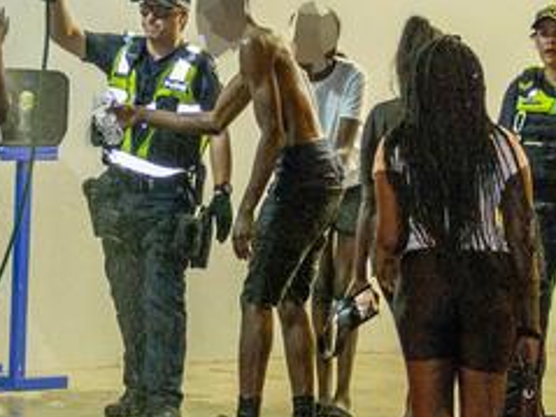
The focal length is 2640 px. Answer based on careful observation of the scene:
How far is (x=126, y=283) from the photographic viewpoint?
43.3 feet

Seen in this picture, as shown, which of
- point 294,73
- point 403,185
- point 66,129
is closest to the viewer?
point 403,185

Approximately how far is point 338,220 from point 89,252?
2.16 meters

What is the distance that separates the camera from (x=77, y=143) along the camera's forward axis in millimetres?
14773

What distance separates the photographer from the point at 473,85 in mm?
8474

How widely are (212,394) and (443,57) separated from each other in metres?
5.89

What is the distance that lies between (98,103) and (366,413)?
2.20 meters

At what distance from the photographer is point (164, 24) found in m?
12.8

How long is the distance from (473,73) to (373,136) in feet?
7.92

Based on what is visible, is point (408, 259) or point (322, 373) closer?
point (408, 259)

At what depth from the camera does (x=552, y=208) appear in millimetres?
12074

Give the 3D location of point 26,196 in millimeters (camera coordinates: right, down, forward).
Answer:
(-1329, -61, 13979)

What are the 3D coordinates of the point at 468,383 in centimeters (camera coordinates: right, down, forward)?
(61, 56, 841)

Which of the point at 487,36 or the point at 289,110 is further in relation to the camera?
the point at 487,36

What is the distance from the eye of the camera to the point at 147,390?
12835 millimetres

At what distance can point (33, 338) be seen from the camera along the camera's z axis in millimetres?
14678

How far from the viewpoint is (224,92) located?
12061mm

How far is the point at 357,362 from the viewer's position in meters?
15.6

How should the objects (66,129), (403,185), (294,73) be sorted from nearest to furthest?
1. (403,185)
2. (294,73)
3. (66,129)

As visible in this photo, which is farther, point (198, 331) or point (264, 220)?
point (198, 331)

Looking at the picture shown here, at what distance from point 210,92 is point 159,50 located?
1.13ft

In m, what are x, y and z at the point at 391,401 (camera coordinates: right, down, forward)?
(0.61, 1.03, 14.08)

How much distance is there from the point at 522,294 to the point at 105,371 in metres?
6.61
